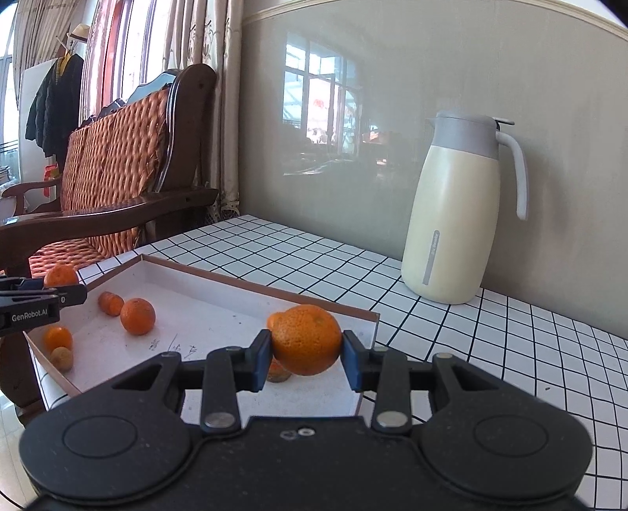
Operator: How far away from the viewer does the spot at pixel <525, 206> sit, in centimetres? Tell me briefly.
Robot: Measured from the camera, the spot at pixel <525, 206> is 30.0 cm away.
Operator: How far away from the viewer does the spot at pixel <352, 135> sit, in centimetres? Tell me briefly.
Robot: Measured from the camera, the spot at pixel <352, 135> is 55.0 cm away.
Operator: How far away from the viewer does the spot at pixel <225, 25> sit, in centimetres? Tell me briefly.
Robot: Measured from the camera, the spot at pixel <225, 25> is 56.8 cm away.
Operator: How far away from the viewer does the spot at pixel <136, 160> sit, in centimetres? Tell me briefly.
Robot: Measured from the camera, the spot at pixel <136, 160> is 67.3 cm away.
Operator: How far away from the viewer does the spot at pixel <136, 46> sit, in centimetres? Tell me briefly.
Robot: Measured from the camera, the spot at pixel <136, 46> is 124.1 cm away.
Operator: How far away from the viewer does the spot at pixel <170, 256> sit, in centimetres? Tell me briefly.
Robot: Measured from the camera, the spot at pixel <170, 256> is 48.8 cm away.
